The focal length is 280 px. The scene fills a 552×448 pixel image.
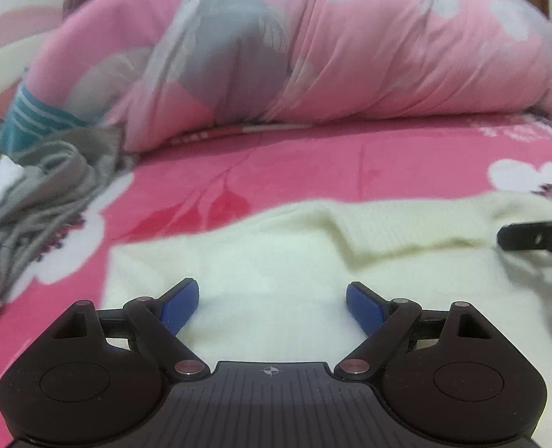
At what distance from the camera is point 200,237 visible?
0.633 feet

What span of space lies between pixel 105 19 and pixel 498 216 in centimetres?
46.7

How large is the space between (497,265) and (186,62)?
13.03 inches

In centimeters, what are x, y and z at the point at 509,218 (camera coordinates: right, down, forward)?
(20.8, -0.4, 18.5)

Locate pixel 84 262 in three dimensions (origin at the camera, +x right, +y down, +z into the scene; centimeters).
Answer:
(-17.8, 3.7, 21.5)

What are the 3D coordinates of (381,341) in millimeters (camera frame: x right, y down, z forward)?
(30, 34, 72)

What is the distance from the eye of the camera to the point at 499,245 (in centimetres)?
15.5

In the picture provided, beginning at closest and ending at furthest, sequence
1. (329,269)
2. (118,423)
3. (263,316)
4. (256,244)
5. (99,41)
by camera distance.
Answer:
1. (118,423)
2. (263,316)
3. (329,269)
4. (256,244)
5. (99,41)

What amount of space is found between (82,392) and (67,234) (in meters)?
0.279

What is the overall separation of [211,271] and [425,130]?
31.7cm

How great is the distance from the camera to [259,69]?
26.6 centimetres

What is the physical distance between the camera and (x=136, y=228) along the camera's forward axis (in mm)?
243

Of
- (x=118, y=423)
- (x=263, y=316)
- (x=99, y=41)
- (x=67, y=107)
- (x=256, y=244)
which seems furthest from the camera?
(x=67, y=107)

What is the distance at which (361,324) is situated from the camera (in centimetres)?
11.8

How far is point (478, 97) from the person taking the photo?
11.28 inches

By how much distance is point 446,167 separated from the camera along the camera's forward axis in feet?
0.847

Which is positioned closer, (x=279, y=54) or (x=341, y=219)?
(x=341, y=219)

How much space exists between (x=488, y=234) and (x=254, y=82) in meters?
0.273

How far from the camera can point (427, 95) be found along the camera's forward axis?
285 mm

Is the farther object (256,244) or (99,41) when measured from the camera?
(99,41)

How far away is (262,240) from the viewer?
0.186 m

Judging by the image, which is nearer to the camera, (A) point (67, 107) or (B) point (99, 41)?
(B) point (99, 41)

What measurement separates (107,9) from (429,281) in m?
0.426
